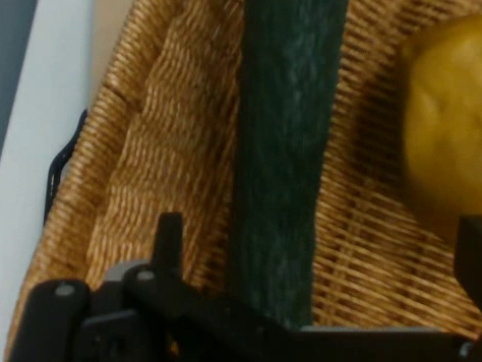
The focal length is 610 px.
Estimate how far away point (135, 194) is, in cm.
25.5
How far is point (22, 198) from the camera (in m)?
0.33
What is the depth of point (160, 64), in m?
0.25
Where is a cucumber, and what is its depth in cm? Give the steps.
Pixel: (295, 80)
Opposite edges: (241, 90), (332, 102)
Size in the image = √((332 − 241)² + (102 − 90)²) = 92 px
Real size ≈ 3.3 cm
Depth = focal length × real size / size in the image = 610 × 3.3 / 92 = 21.9 cm
